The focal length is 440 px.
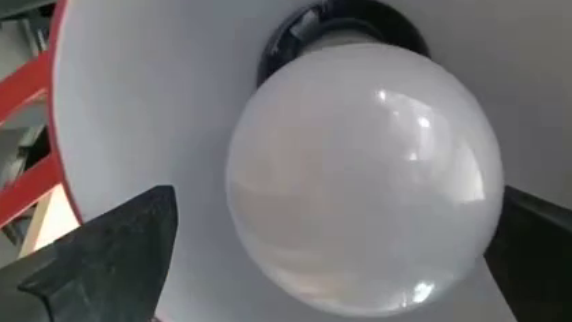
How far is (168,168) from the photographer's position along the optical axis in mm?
117

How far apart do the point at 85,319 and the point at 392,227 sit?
0.055m

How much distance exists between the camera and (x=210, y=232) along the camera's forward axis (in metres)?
0.122

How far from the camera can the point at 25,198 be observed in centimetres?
15.9

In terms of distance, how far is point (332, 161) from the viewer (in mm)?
81

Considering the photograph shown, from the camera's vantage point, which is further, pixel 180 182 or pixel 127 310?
pixel 180 182

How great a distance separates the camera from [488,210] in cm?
8.5

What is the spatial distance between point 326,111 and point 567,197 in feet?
0.218

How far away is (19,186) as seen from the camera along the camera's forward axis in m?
0.159

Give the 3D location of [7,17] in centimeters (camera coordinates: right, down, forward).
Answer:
(-27.3, -14.1, 41.5)

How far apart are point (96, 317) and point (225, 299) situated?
4.8cm

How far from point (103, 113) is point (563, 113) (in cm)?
10.7

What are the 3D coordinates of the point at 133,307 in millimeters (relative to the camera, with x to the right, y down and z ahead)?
(-31, 30, 90)

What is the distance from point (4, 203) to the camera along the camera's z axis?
0.538ft

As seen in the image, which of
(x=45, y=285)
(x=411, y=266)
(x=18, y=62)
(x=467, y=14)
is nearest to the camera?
(x=45, y=285)

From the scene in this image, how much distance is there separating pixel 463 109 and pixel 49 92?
8.7 cm

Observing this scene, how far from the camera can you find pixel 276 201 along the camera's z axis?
0.279 ft

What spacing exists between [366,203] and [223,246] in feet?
0.179

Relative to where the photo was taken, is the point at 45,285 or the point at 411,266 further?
the point at 411,266

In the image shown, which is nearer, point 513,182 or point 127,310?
point 127,310

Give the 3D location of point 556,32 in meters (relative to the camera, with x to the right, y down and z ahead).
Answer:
(0.058, -0.028, 0.093)

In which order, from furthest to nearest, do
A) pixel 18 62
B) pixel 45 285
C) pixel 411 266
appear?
pixel 18 62 > pixel 411 266 > pixel 45 285

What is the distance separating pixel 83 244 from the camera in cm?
7.5
